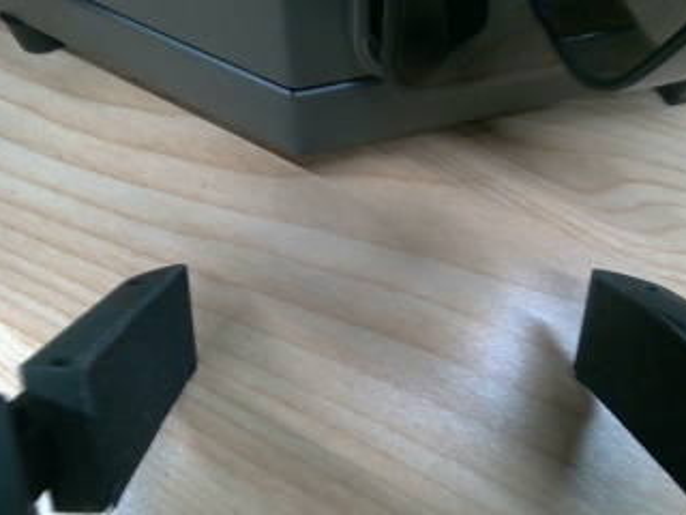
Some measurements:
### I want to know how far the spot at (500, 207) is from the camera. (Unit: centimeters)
16.7 cm

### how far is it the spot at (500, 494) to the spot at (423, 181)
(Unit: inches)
4.1 in

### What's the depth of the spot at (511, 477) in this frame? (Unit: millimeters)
124 mm

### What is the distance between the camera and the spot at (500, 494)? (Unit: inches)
4.8 in

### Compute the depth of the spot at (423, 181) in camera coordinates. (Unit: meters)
0.172 m

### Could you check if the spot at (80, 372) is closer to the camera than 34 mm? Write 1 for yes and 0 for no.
0

